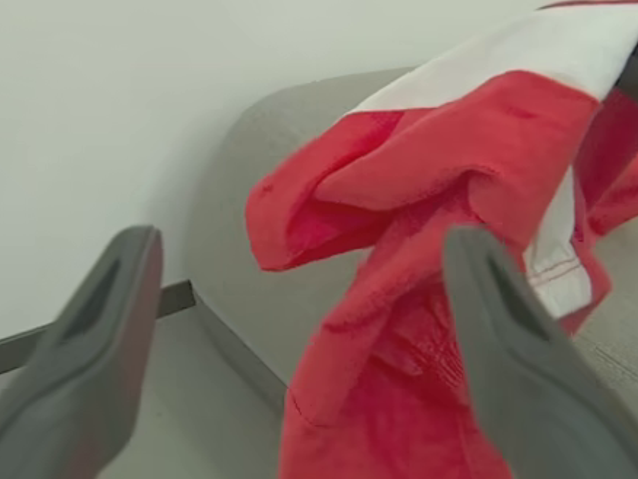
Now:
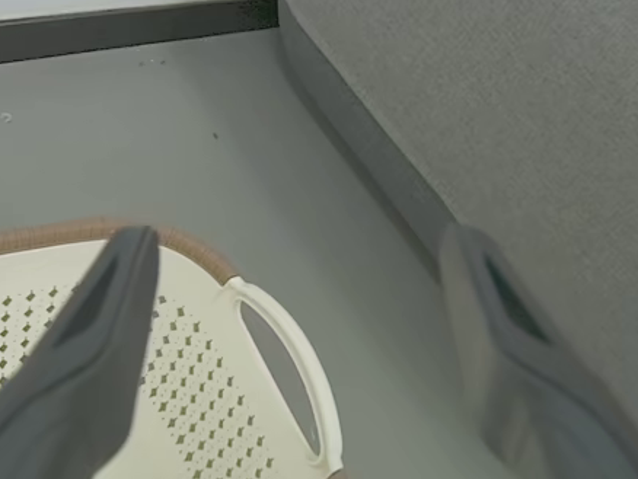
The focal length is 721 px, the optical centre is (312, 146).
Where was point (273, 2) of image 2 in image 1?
[187, 286]
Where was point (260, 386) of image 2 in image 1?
out of view
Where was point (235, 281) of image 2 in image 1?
out of view
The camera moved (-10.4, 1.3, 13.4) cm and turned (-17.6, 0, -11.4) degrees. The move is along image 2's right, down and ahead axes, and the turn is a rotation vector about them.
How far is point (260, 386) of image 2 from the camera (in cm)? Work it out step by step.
Match in image 1: out of view, so can't triangulate
Depth by eye ~ 37.1 cm
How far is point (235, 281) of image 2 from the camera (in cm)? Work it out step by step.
Match in image 1: out of view, so can't triangulate
Depth by eye ~ 37.3 cm
